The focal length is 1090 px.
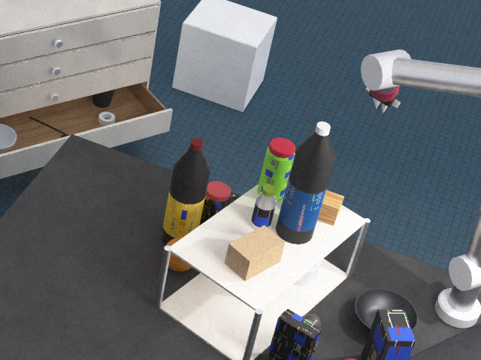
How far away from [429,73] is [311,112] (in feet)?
6.379

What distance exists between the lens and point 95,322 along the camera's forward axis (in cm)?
246.7

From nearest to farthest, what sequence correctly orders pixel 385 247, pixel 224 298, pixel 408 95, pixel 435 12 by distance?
pixel 224 298 < pixel 385 247 < pixel 408 95 < pixel 435 12

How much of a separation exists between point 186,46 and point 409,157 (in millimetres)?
971

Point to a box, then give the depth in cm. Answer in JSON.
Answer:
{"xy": [389, 337], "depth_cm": 237.5}

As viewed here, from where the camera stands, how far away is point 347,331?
258.3 centimetres

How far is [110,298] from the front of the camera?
8.307 ft

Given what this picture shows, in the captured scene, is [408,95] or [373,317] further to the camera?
[408,95]

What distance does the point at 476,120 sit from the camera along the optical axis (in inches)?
178.64

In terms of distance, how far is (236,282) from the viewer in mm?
2371

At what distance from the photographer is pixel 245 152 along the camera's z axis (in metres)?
4.097

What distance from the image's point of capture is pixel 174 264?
259.7 centimetres

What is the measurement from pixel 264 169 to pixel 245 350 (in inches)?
17.09

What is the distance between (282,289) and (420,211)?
173.0cm

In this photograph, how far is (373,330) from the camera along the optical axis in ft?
8.051

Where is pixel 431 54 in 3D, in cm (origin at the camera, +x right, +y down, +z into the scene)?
(85.3, -56.4, 488.2)

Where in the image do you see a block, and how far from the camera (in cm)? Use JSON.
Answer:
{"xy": [330, 208], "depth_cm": 254.4}

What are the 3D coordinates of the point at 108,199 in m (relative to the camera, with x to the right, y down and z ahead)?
(-0.338, 0.049, 2.796)
